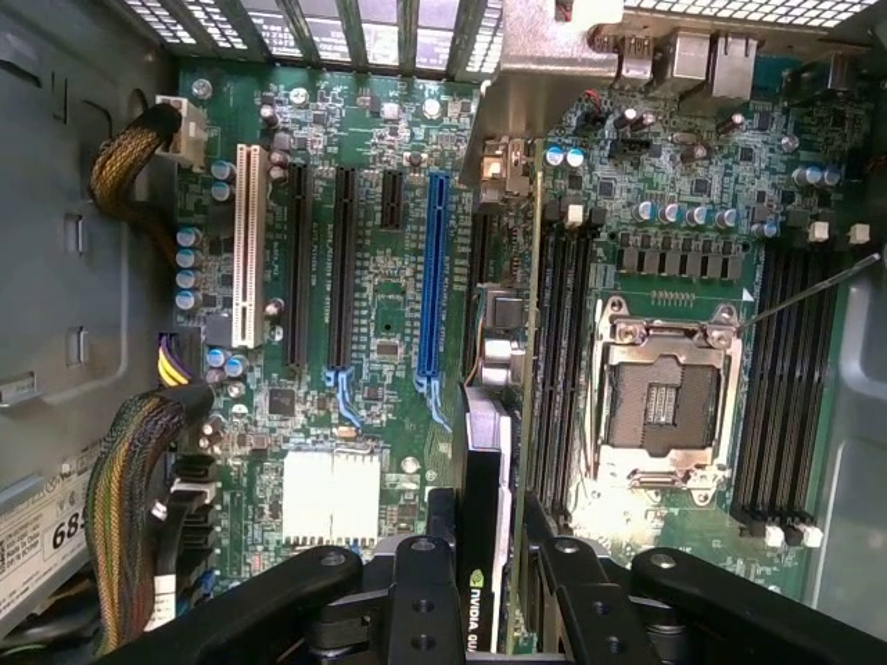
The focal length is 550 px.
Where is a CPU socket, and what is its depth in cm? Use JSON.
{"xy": [667, 374], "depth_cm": 26.3}
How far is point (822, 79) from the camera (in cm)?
23.6
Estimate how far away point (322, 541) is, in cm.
26.1
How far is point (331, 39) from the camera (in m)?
0.209
